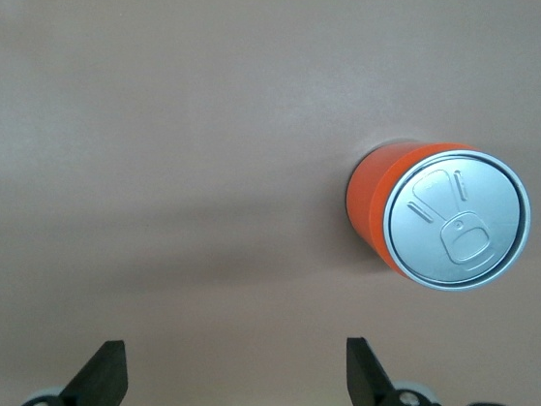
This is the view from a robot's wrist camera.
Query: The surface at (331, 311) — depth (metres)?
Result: 0.668
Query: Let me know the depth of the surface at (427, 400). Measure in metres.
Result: 0.104
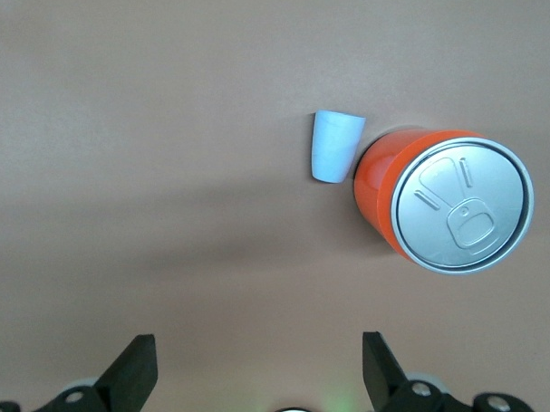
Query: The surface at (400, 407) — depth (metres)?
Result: 0.096
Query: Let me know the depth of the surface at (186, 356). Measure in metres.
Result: 0.695
